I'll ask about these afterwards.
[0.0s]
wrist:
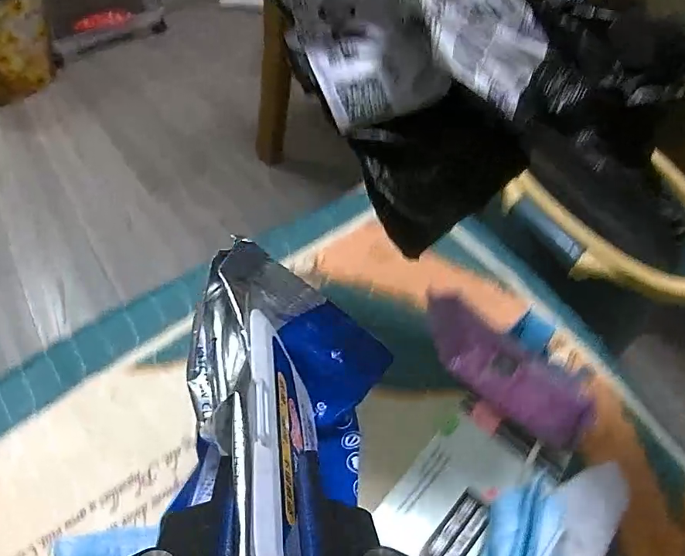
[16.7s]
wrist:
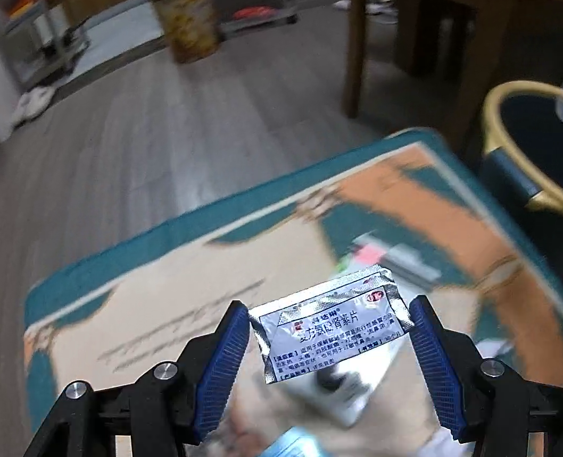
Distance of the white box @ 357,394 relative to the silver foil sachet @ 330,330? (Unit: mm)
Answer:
104
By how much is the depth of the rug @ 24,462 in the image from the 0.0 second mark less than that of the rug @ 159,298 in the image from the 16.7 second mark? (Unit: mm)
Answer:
69
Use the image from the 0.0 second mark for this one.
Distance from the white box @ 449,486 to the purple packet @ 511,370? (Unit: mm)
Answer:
66
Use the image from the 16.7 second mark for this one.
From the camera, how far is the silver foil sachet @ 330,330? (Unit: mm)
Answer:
112
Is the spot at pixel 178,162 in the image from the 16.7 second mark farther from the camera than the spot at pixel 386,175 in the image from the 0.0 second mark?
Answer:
Yes
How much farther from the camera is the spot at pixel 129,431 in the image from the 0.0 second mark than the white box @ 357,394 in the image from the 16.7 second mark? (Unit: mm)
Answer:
41
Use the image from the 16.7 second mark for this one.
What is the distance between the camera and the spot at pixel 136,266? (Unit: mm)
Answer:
290
